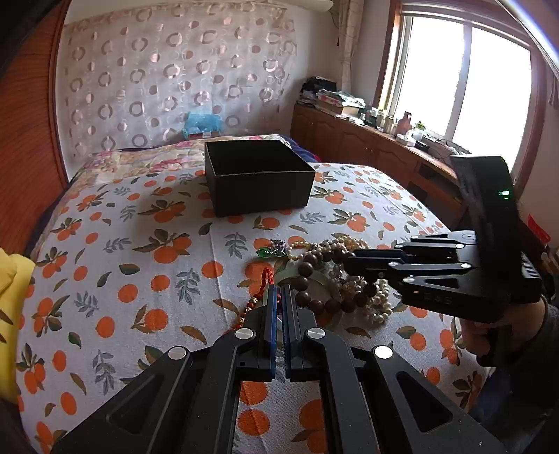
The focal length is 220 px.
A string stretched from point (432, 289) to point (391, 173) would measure 1.45 m.
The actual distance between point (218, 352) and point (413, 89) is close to 2.28 m.
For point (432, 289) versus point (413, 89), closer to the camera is point (432, 289).
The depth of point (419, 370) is 0.14 m.
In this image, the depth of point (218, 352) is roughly 0.07 m.
